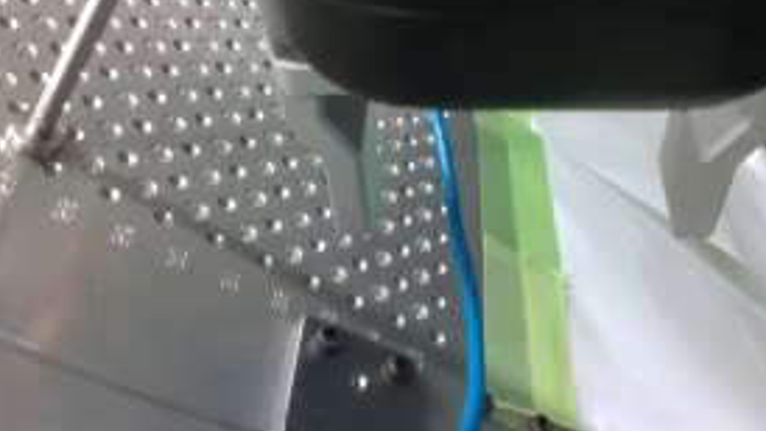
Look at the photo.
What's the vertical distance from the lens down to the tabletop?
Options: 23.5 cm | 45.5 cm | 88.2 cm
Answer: 23.5 cm
